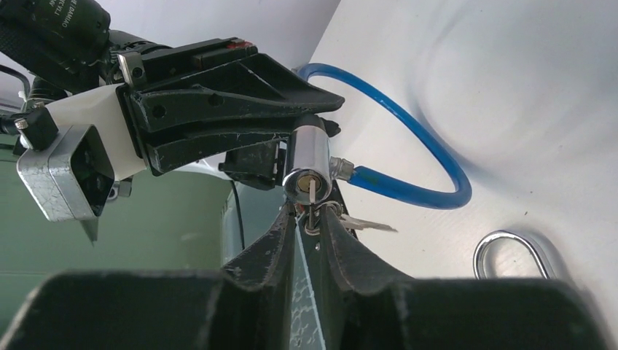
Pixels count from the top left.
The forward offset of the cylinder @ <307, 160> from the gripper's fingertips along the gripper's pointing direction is 2cm.
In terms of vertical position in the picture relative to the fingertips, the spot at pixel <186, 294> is further down.
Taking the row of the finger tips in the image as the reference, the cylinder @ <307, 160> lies above it.
